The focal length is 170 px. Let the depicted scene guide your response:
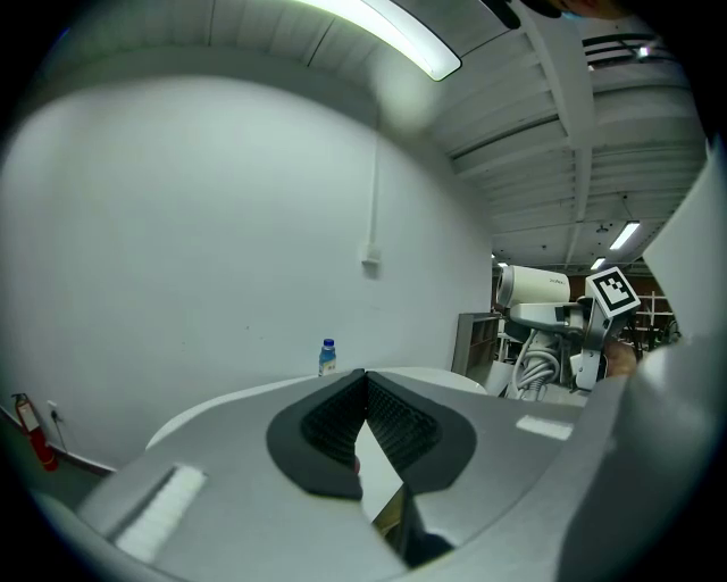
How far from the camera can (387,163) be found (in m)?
0.938

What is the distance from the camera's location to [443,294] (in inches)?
50.23

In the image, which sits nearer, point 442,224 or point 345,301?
point 345,301

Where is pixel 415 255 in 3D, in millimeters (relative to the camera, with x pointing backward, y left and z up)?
(-1073, -332, 223)

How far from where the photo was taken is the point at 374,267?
35.31 inches

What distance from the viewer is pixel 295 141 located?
631mm

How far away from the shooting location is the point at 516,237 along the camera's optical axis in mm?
2999

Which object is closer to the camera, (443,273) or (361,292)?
(361,292)

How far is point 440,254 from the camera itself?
1.239m

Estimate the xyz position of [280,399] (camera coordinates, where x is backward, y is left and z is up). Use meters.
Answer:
(-0.071, 0.041, -0.054)

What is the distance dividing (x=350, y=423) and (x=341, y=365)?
781 millimetres

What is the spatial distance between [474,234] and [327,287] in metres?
1.720

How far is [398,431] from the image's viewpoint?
73mm

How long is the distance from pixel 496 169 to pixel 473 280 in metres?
1.391

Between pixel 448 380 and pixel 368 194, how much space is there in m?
1.062

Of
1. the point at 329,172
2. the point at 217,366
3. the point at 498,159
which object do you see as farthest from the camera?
the point at 498,159

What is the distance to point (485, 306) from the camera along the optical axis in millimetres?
1858

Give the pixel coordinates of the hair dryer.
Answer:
(533, 288)
